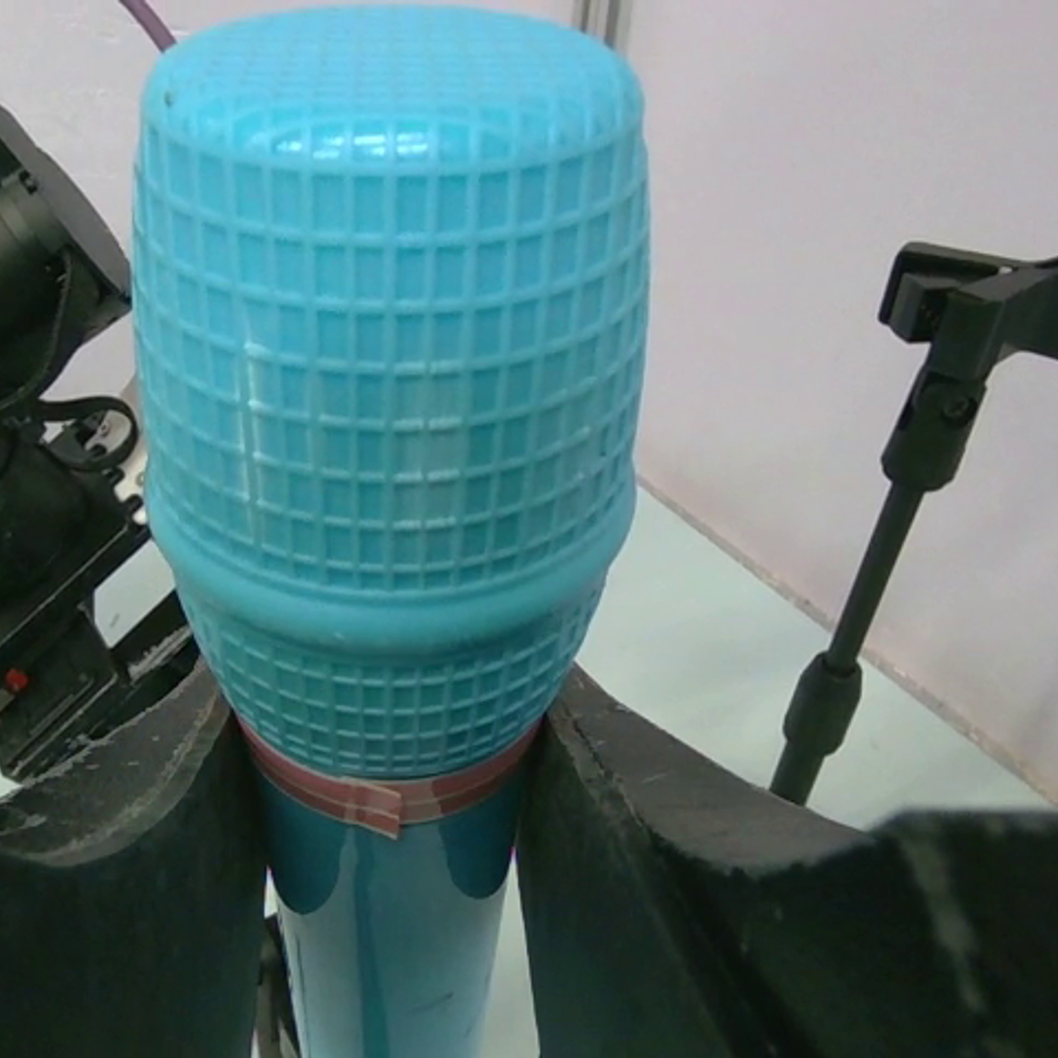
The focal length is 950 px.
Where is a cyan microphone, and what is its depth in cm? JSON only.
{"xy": [389, 199], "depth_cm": 5.8}
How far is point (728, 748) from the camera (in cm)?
54.4
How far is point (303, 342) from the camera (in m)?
0.062
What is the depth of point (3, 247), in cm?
24.8
